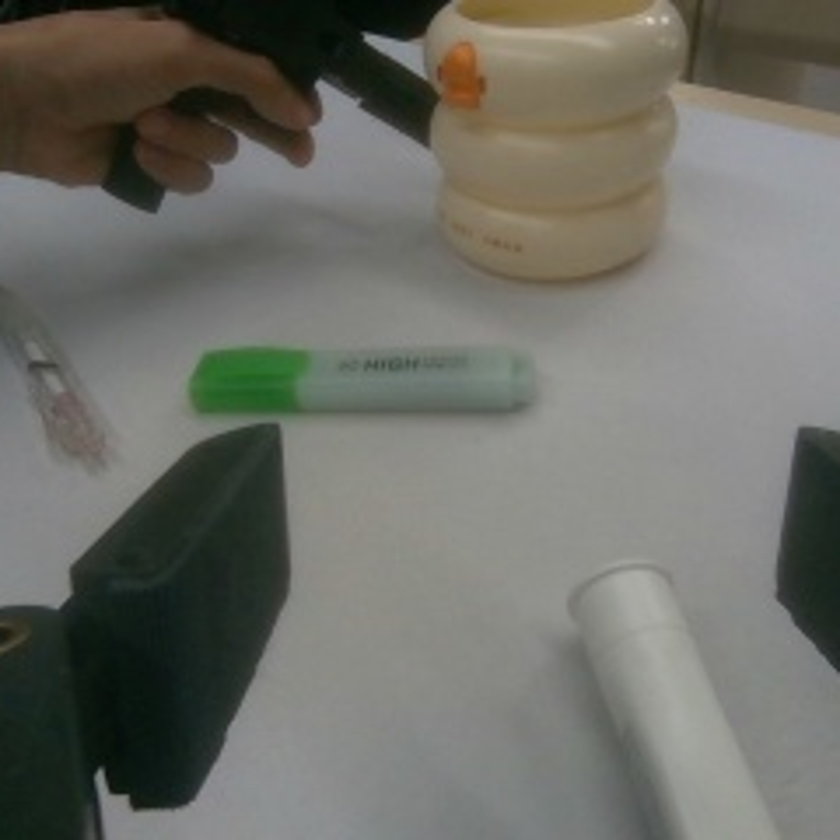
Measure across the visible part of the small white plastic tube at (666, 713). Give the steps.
True span: about 2.1 cm
Opposite edges: (621, 733), (714, 693)
Apparent span = sqrt((714 - 621)^2 + (733 - 693)^2) = 101 px
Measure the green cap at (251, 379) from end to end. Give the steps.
True span: about 3.9 cm
Opposite edges: (190, 379), (295, 379)
Apparent span = 295 - 190 = 105 px
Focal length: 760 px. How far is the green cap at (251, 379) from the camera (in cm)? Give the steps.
Distance = focal length * true span / apparent span = 760 * 3.9 / 105 = 28.2 cm
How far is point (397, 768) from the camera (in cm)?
17.4
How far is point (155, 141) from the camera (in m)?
0.300
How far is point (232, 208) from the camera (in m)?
0.398
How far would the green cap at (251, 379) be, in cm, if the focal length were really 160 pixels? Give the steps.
Distance = focal length * true span / apparent span = 160 * 3.9 / 105 = 5.9 cm
